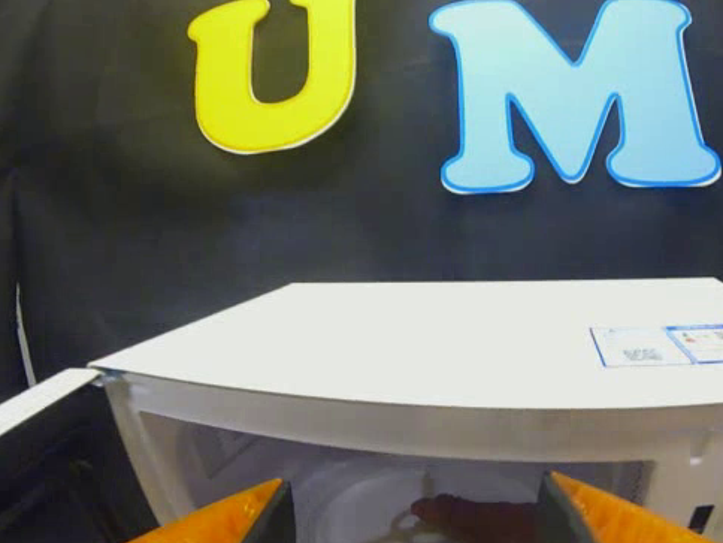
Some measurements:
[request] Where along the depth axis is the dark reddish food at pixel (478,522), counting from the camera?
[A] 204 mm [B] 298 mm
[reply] B
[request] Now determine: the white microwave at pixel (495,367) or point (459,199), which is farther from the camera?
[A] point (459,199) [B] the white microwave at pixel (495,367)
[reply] A
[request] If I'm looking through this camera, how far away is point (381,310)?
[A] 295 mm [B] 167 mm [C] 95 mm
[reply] A
